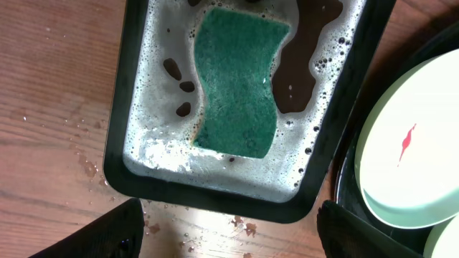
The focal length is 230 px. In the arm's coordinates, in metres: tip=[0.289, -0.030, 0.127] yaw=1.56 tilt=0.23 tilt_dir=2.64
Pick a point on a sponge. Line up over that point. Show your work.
Sponge: pixel (237, 82)
Spot straight below the gripper: (215, 130)
Error right in the image ~ 0.020 m
Error up in the image ~ 0.045 m
Image right, in the arm's axes = (cos(yaw), sin(yaw)) = (cos(1.56), sin(1.56)) = (0.011, 1.000)
Image up, in the arm's axes = (-sin(yaw), cos(yaw)) = (-1.000, 0.011)
Move = error right * image right + error up * image up = 0.020 * (0.011, 1.000) + 0.045 * (-1.000, 0.011) = (-0.045, 0.020) m
Goal = tip + move = (0.289, -0.030) + (-0.045, 0.020) = (0.244, -0.010) m
Length of the move = sqrt((-0.045)**2 + 0.020**2) = 0.049 m
Lined up to begin with (within 0.02 m)? 0.049 >= 0.02, so no
